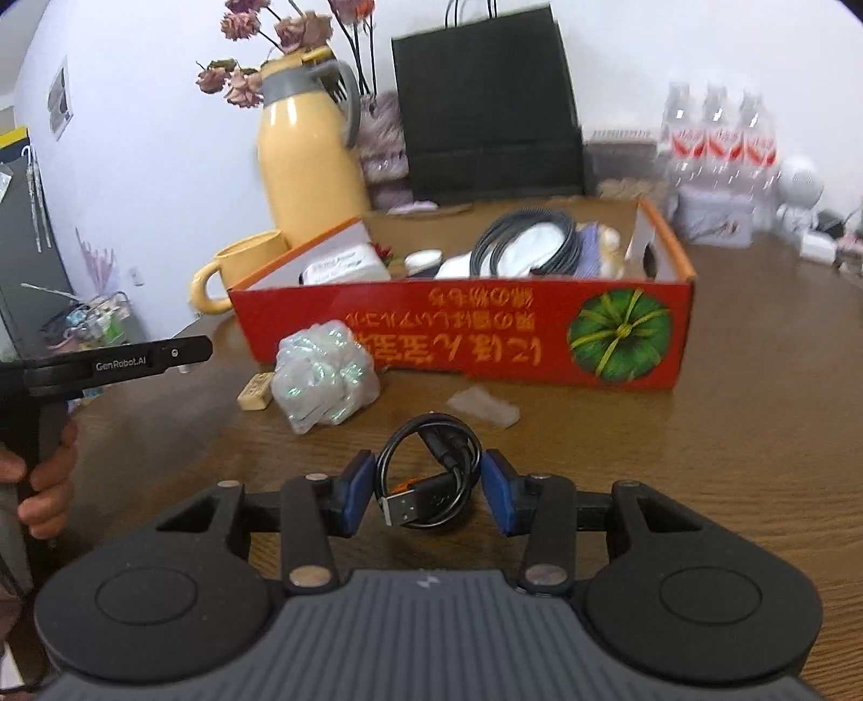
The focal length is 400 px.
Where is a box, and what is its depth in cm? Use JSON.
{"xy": [532, 329], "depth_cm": 21.7}
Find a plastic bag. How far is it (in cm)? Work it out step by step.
Location: (324, 378)
Edge pixels: (295, 333), (347, 417)
Apparent size = √((347 − 295)² + (417 − 333)²) = 99 px
True size ≈ 5.9 cm
Depth = focal length × true size ÷ apparent size = 400 × 5.9 ÷ 99 = 23.8 cm
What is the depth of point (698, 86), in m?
0.39
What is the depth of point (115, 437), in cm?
27.2
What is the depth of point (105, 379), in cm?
15.6
